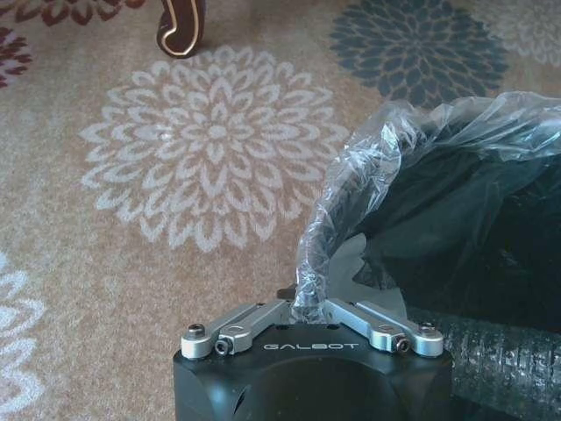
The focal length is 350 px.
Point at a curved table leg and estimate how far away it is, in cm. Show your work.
Position in the image: (181, 22)
Edges: (159, 27), (203, 30)
Size in the image = sqrt((203 - 159)^2 + (30 - 27)^2) = 44 px
True size ≈ 8.2 cm
Distance from the camera = focal length * true size / size in the image = 350 * 8.2 / 44 = 65.2 cm
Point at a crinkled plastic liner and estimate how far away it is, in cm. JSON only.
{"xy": [514, 126], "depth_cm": 17.4}
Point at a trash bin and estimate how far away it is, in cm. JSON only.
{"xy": [449, 189], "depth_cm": 20.9}
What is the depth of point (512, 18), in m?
0.786
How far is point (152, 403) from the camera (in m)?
0.409
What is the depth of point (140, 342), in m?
0.439
